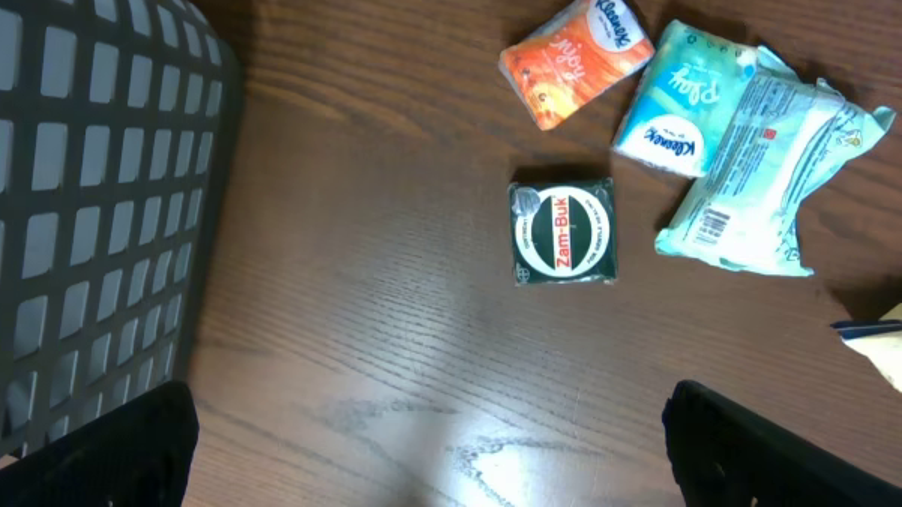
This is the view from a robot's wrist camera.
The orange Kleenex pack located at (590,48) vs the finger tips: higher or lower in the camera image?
In the camera image, the orange Kleenex pack located at (590,48) appears higher than the finger tips.

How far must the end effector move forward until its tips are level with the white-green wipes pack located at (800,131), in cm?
18.1 centimetres.

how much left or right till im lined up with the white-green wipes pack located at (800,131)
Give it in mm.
Close to 196 millimetres right.

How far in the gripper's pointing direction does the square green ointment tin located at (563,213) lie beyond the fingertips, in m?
The square green ointment tin located at (563,213): 0.199 metres.

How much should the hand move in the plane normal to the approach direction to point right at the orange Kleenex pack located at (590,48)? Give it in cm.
To center the orange Kleenex pack located at (590,48) on the tool axis, the gripper moves 9.1 centimetres right and 4.8 centimetres up.

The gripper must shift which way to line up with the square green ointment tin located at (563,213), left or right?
Easy: right.

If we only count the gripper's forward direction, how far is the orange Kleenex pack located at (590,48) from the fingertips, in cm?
Close to 21.6 centimetres.

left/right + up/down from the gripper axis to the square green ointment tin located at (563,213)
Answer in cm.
In the end effector's frame, pointing the fingers straight at the square green ointment tin located at (563,213) calls for a shift of 8.3 centimetres right and 4.4 centimetres down.

